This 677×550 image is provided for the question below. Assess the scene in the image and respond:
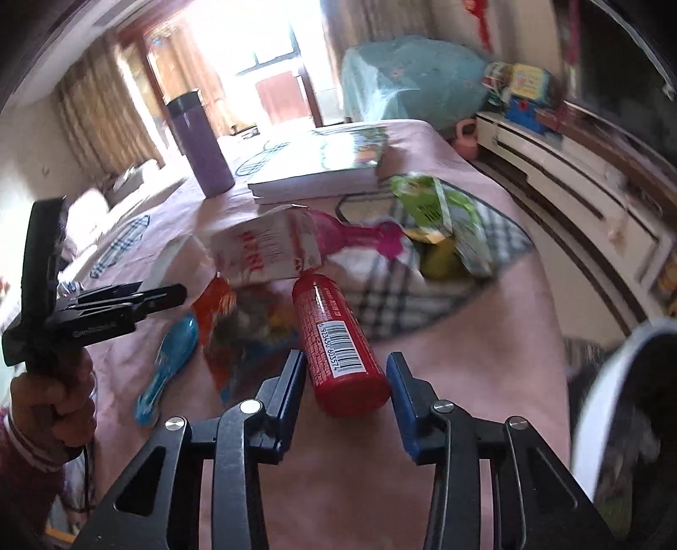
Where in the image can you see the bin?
(614, 406)

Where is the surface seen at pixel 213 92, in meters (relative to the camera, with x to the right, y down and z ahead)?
(-1.736, -2.646, 2.408)

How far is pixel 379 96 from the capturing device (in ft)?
3.998

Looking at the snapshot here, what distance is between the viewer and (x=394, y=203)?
24.1 centimetres

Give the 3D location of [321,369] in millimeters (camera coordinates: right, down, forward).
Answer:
(-9, 32, 100)

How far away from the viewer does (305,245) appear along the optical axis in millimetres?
156

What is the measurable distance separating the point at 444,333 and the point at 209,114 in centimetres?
395.0

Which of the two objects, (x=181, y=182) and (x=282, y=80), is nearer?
(x=181, y=182)

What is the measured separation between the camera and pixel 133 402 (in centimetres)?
15.6

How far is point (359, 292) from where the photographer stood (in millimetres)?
182

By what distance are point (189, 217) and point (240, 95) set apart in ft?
11.564

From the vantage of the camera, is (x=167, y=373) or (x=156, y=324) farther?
(x=156, y=324)

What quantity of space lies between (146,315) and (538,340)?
0.868 feet

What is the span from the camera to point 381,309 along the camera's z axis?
0.168 meters

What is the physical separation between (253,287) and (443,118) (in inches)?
59.59

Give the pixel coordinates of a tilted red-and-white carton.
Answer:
(267,250)

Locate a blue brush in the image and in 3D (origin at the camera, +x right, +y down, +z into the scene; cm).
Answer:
(169, 364), at (-13.6, 5.8, 16.6)

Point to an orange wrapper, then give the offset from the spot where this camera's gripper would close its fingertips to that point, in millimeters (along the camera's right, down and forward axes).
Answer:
(237, 334), offset (-64, -10, 16)

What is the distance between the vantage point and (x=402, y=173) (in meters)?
0.279

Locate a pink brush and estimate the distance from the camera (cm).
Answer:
[360, 239], 18.8 cm

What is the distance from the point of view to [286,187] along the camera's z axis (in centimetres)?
28.7

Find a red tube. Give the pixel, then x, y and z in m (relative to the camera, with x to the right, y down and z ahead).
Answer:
(339, 339), at (-0.002, 0.021, 0.112)

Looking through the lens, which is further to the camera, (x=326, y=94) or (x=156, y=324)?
(x=326, y=94)
